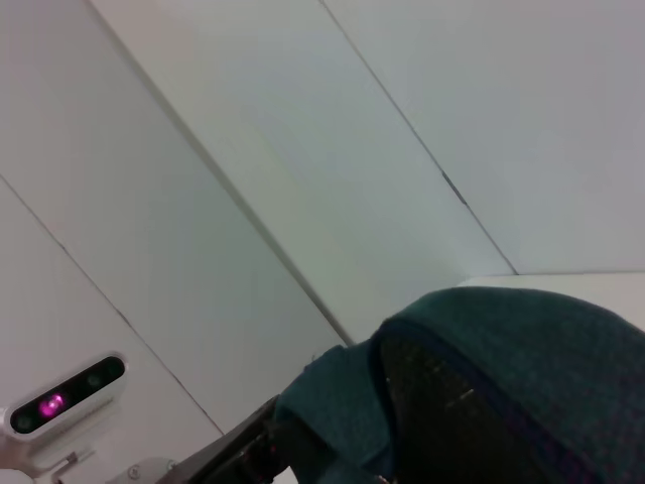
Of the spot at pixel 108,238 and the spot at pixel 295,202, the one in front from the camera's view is the spot at pixel 295,202.
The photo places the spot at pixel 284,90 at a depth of 0.793 m.
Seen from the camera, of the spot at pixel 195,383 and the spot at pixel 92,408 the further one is the spot at pixel 195,383.
